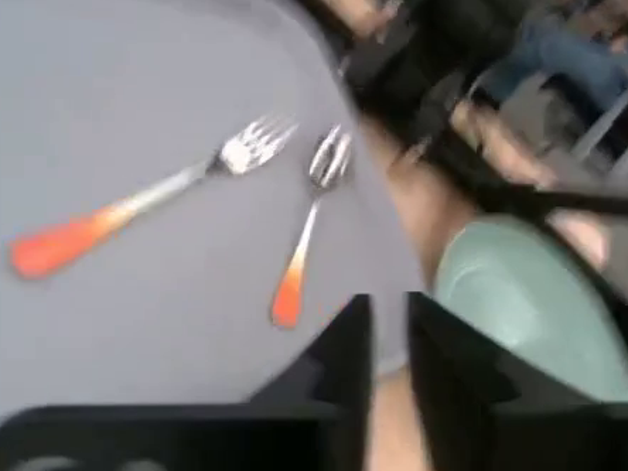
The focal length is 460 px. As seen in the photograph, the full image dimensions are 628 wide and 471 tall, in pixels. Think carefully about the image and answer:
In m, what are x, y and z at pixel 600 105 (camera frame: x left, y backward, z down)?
(-1.101, -1.673, -0.500)

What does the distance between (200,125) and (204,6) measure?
130mm

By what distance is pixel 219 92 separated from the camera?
1.203 ft

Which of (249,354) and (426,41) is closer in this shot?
(249,354)

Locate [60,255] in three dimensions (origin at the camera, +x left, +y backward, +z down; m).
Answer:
(0.136, -0.254, 0.011)

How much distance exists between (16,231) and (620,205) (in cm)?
47.2

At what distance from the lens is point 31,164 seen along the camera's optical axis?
269mm

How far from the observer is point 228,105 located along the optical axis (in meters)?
0.366

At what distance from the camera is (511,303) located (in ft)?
1.390

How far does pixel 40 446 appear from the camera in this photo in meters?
0.038

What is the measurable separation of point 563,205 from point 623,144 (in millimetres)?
1672

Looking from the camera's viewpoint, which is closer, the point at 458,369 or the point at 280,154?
the point at 458,369

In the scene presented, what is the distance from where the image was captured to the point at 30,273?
0.243m

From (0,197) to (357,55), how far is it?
0.326 metres

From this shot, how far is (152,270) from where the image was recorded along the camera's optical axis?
0.275m

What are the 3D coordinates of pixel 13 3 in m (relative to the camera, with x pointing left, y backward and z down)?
(0.196, -0.310, -0.152)

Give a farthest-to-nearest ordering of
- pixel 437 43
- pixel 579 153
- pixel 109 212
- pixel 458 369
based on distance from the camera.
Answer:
pixel 579 153 → pixel 437 43 → pixel 109 212 → pixel 458 369

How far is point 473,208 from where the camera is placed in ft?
1.557

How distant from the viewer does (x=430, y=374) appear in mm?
81

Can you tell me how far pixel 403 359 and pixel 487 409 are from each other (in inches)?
10.39

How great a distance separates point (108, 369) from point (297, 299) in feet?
0.402

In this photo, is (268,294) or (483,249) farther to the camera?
(483,249)

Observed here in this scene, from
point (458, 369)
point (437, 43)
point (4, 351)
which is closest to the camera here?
point (458, 369)
